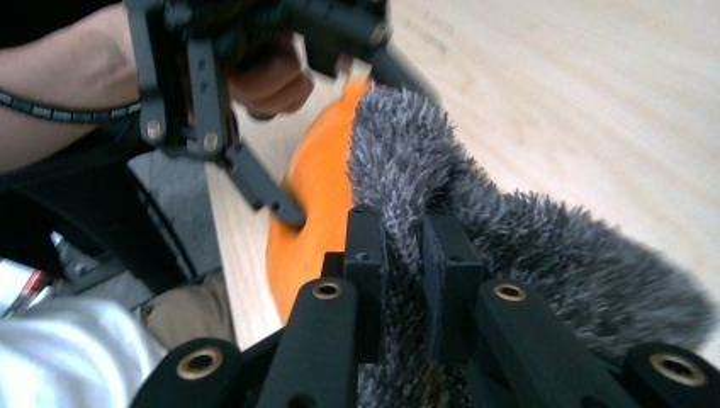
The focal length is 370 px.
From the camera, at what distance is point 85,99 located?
0.26m

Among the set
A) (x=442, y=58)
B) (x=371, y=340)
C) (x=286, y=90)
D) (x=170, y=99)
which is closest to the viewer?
(x=371, y=340)

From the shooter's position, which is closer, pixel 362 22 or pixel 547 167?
pixel 362 22

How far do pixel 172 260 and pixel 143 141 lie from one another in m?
0.21

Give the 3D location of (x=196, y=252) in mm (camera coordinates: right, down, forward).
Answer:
(-551, 164, 1240)

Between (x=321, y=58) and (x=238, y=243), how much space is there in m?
0.16

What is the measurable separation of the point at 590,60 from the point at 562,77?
0.03 m

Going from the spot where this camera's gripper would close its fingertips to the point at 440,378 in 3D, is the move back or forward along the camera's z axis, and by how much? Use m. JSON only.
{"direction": "back", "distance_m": 0.026}

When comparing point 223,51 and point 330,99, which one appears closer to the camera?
point 223,51

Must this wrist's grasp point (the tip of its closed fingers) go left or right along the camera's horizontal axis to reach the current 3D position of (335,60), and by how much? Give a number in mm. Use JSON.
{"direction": "left", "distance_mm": 20}

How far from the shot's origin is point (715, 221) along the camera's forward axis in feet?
0.67

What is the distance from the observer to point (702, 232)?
202 millimetres

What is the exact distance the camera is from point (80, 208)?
1.309ft

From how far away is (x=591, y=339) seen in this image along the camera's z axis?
0.278ft

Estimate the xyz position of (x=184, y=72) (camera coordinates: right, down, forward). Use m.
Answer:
(-0.077, -0.057, 0.160)

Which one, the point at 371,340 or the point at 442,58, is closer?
the point at 371,340

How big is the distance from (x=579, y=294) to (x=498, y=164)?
19.1cm

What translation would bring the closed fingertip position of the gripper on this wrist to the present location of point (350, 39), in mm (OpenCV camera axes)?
(-13, -77, 46)

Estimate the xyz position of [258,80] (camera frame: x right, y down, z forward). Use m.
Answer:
(-0.048, -0.059, 0.176)

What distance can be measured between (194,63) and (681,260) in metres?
0.26

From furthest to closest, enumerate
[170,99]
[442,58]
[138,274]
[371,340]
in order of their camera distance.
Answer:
[138,274] > [442,58] > [170,99] > [371,340]

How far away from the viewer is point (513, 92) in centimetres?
30.8

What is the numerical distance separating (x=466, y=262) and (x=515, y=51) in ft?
1.11

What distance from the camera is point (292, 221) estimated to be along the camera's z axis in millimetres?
134

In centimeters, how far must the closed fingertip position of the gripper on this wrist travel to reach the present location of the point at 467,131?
20.7

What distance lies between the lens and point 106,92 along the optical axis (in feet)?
0.85

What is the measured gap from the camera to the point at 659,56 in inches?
11.49
